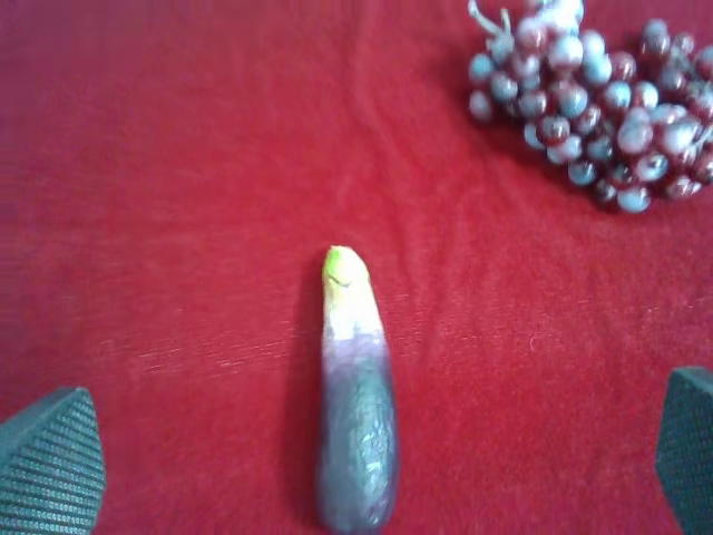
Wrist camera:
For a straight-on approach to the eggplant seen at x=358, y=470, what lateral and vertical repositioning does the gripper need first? Left by 0.003 metres, down by 0.151 metres
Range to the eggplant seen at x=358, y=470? ~0.335 metres
